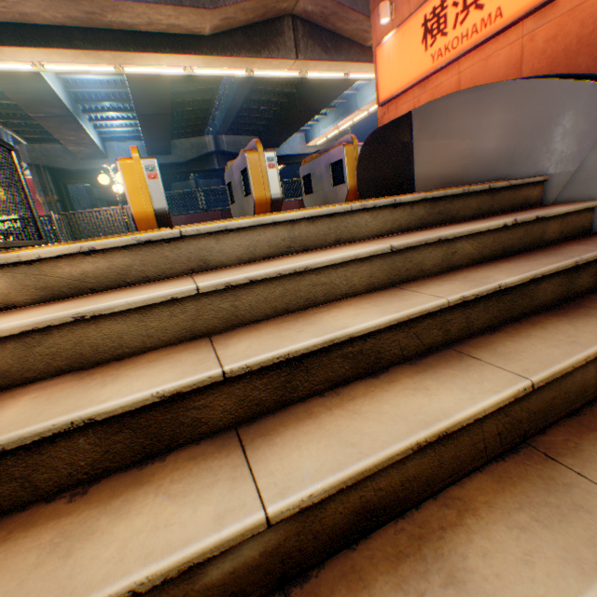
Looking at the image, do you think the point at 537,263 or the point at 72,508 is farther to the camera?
the point at 537,263

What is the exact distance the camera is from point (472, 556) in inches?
32.7

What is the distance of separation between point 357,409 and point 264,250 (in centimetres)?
103

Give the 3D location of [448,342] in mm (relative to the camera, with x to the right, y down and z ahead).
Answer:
(718, 213, 1432)

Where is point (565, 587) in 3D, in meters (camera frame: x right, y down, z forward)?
(0.66, 0.71, 0.74)

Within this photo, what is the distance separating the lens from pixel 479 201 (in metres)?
2.33

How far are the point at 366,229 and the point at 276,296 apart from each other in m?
0.89

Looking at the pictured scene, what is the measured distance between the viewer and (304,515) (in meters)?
0.81

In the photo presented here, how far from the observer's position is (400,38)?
848 centimetres

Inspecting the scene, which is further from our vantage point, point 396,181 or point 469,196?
point 396,181

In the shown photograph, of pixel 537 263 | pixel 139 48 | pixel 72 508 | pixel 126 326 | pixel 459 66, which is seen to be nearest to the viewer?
pixel 72 508

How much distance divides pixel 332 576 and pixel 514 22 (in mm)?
9186

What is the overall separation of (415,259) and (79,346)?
168cm

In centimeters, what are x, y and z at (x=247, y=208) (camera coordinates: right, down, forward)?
(-88, -156, 516)

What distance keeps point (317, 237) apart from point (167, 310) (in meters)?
0.99

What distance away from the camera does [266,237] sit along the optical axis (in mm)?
1728

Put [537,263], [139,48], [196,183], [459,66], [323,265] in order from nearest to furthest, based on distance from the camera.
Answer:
[323,265], [537,263], [459,66], [139,48], [196,183]

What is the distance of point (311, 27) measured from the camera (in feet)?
40.5

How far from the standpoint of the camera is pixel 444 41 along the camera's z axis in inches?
289

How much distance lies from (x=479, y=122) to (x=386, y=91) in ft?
26.6

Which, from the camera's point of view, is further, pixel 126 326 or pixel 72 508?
pixel 126 326

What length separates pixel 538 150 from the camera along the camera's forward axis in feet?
8.36

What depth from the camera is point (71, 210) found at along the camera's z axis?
91.8 feet
